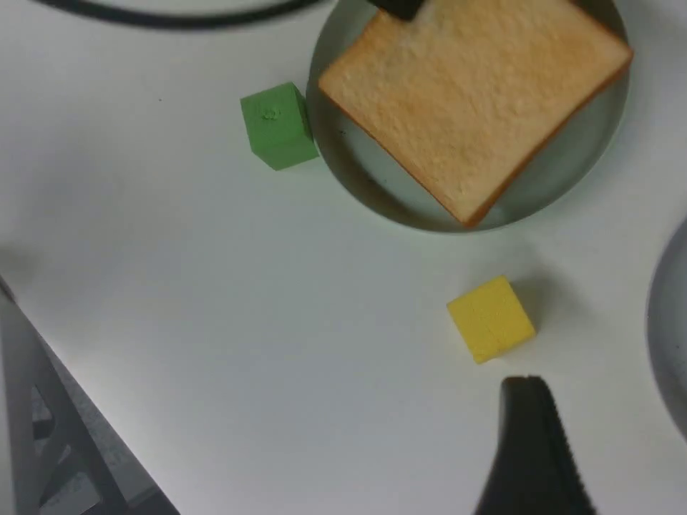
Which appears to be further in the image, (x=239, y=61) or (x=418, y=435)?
(x=239, y=61)

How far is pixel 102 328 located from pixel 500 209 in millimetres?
265

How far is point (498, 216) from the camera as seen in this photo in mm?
368

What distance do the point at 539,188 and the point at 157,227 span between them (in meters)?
0.245

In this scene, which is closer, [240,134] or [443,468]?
[443,468]

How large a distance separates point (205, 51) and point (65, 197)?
0.453 ft

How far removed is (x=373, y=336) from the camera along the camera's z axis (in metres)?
0.381

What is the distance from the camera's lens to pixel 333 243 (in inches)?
15.74

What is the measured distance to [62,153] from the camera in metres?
0.473

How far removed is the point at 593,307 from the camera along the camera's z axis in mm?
347

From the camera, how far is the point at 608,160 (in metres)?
0.360

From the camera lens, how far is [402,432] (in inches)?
14.37

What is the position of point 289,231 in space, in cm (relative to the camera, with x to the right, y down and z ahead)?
(-3.3, -1.6, 41.0)

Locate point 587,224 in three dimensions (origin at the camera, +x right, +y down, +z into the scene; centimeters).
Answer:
(13.7, -1.8, 35.6)

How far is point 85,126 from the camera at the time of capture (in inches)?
18.55

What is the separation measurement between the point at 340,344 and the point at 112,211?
184mm

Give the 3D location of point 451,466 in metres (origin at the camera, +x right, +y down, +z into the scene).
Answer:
(0.059, 0.116, 0.353)

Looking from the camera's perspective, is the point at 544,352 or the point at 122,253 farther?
the point at 122,253

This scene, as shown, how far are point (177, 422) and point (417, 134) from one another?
22.6cm

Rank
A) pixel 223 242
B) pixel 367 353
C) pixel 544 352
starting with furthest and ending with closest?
pixel 223 242 > pixel 367 353 > pixel 544 352

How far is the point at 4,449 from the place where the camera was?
0.460 m

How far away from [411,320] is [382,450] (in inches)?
3.00

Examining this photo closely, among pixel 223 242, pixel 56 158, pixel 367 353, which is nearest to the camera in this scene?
pixel 367 353
